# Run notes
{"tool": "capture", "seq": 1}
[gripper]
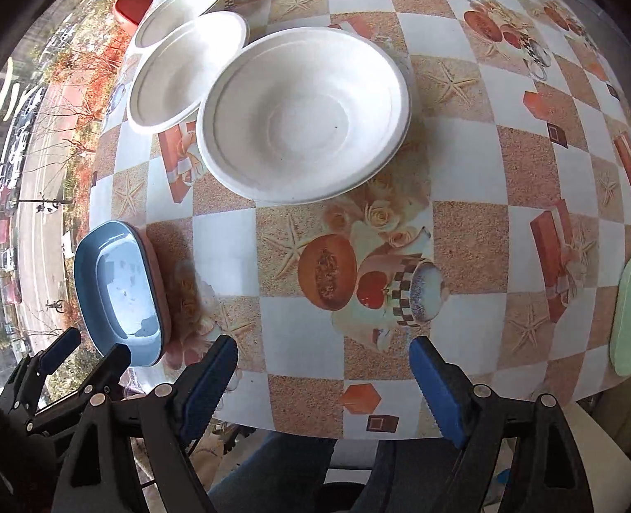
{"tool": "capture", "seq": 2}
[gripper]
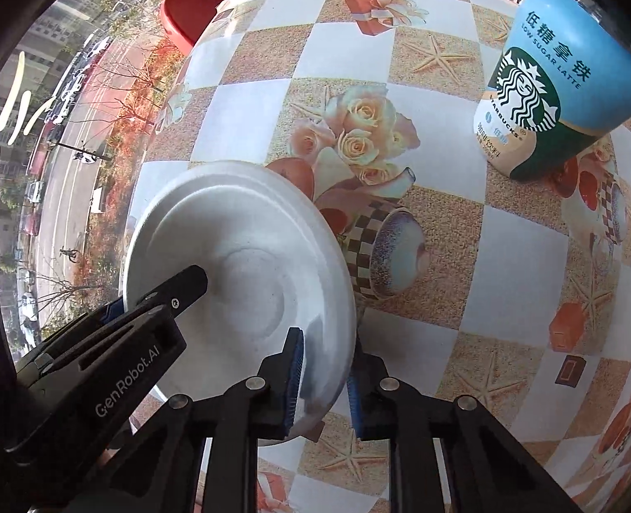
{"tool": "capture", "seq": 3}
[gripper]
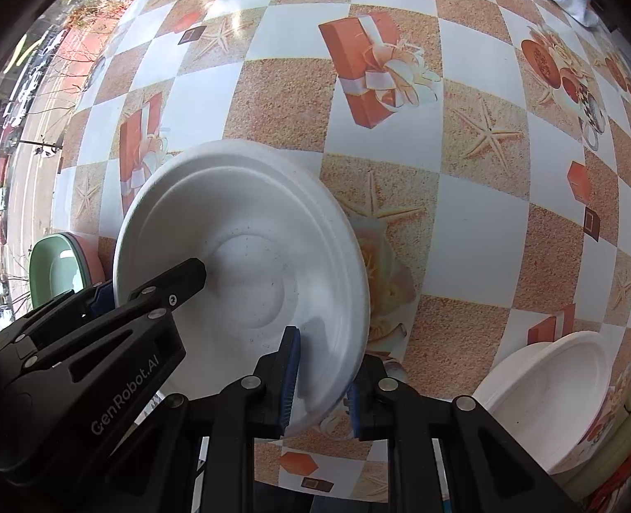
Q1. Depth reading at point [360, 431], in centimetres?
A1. about 6.5 centimeters

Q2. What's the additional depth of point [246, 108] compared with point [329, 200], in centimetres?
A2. about 6.6 centimeters

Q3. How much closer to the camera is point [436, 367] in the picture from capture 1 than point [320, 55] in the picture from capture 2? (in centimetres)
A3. 4.7 centimeters

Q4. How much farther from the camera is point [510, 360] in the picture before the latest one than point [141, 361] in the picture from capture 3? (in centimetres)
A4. 2.1 centimeters

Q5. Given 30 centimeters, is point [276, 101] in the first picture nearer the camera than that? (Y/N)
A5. Y

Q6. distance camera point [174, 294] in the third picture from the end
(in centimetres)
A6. about 19.3 centimeters

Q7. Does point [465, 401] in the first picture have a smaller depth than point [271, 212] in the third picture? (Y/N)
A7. Y

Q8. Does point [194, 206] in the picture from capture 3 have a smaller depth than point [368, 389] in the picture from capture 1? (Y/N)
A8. Y

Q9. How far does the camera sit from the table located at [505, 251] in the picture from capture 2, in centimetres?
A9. about 9.6 centimeters

